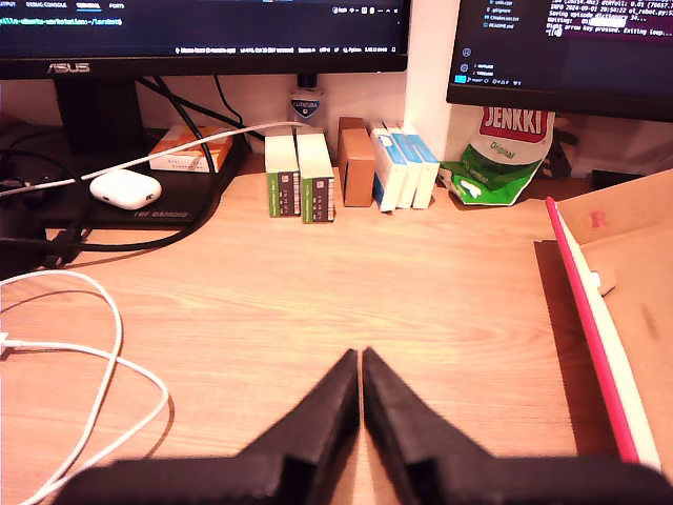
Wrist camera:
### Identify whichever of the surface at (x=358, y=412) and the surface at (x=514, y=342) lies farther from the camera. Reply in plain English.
It would be the surface at (x=514, y=342).

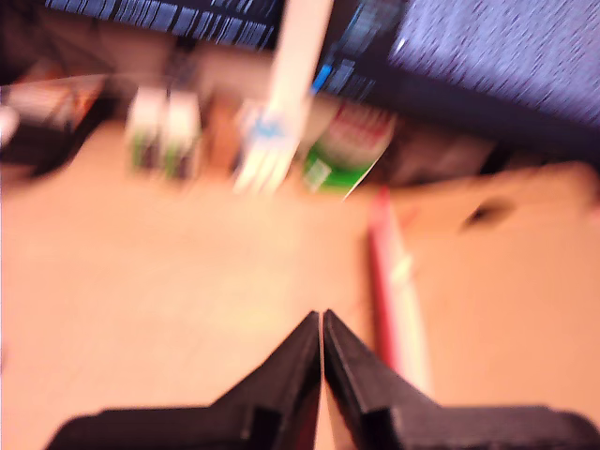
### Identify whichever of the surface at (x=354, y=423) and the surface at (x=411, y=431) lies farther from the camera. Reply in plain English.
It would be the surface at (x=354, y=423).

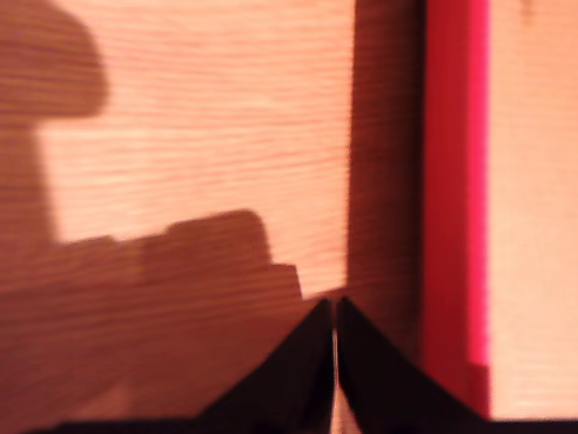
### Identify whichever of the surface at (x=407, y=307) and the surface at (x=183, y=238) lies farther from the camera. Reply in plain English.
It would be the surface at (x=407, y=307).

